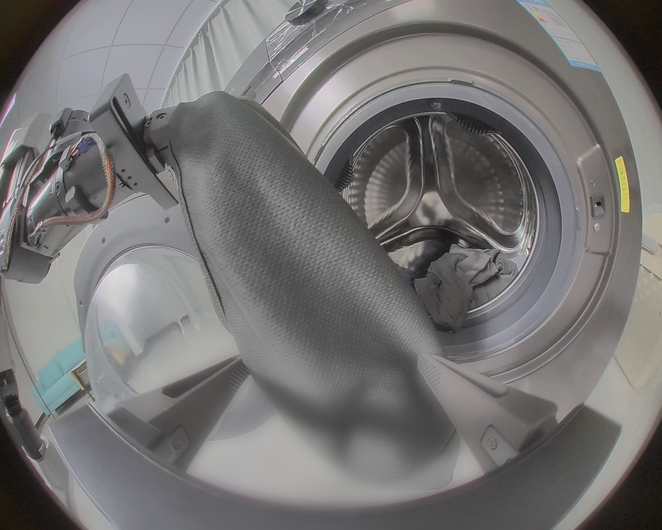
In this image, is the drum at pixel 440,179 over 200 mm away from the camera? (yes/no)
Yes
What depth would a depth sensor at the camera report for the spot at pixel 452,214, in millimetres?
~373 mm
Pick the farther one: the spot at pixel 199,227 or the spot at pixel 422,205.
The spot at pixel 422,205
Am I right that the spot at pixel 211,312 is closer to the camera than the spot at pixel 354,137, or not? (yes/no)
No
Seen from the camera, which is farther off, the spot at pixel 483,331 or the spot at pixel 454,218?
The spot at pixel 454,218
